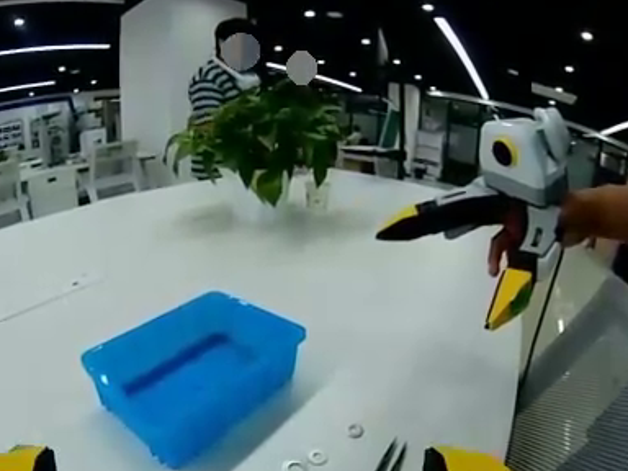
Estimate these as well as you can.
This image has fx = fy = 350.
Need depth of the container at (193, 367) from the camera. Round it. Write numbers in words.
Answer:
Thirty centimetres
Is the spot at pixel (509, 236) farther from the camera than the spot at pixel (228, 434)? Write 1 for yes and 0 for no.
Answer:
1
Estimate the distance between the camera and the spot at pixel (28, 244). Round it. Write numbers in words.
Answer:
Fifty-nine centimetres
